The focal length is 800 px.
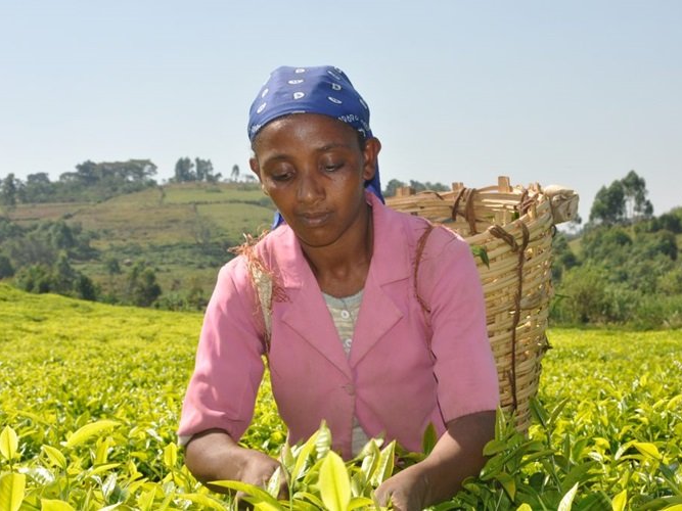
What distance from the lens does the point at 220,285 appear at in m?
2.23

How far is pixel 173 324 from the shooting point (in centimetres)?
2437

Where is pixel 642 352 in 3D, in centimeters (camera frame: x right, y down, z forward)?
(431, 138, 1135)

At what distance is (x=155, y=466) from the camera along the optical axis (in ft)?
9.15

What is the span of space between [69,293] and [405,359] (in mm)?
52636

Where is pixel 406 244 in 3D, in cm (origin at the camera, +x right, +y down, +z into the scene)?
(18, -3, 217)

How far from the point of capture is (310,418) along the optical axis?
7.51ft

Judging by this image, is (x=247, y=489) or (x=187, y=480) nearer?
(x=247, y=489)

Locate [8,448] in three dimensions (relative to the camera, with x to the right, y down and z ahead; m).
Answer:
(-0.60, 0.35, 1.46)

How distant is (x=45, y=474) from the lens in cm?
163

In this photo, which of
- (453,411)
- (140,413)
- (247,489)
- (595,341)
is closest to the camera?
(247,489)

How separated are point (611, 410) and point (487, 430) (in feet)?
4.17

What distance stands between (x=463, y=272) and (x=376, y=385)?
1.34 feet

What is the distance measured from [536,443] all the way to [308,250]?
88 centimetres

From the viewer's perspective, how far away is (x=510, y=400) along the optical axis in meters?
2.88

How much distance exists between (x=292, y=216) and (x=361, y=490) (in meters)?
0.86

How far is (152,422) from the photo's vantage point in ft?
10.1

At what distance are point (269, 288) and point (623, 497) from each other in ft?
3.77

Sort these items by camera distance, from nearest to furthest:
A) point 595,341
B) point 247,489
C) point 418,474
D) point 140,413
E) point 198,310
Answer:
point 247,489 < point 418,474 < point 140,413 < point 595,341 < point 198,310

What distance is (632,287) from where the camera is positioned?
64.0 m

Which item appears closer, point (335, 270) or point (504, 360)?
point (335, 270)

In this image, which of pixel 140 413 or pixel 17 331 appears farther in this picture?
pixel 17 331

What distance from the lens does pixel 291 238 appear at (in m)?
2.28
